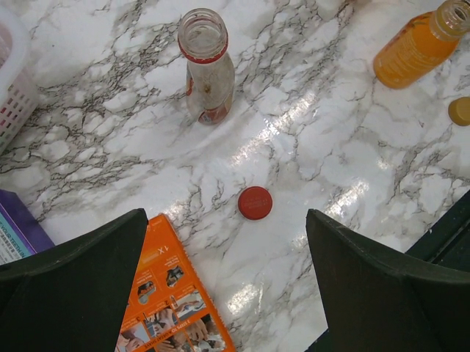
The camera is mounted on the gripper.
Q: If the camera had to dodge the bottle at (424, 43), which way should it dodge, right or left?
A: left
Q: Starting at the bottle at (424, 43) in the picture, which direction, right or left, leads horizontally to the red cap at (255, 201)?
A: left
